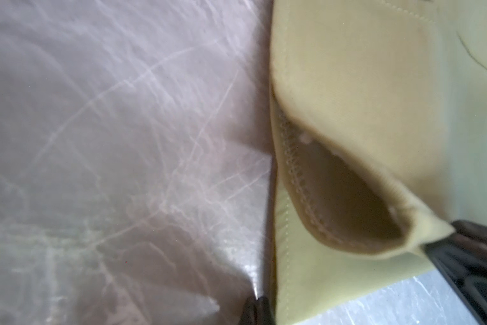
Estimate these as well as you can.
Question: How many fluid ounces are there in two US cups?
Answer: There are 16 US fluid ounces in two US cups.

Question: If the end effector should aim straight at the point at column 372, row 83, what in-plane move is needed? Answer in a sentence.
Answer: 2.2 inches right and 3.3 inches up should do it.

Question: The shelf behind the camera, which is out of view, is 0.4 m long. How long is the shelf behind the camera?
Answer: 0.4 m

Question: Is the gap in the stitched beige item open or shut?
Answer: It is open, with its edge pulled away so you can see inside.

Question: Would the gripper still be short of the point at column 372, row 83 after advancing 0.9 inches in the direction it points? Yes or no?
Answer: yes

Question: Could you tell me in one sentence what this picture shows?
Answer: A dark gripper is holding the edge of a stitched, pale yellowish-beige item made of soft material, on a shiny greyish surface with light streaks.

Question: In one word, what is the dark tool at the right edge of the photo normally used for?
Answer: Gripping

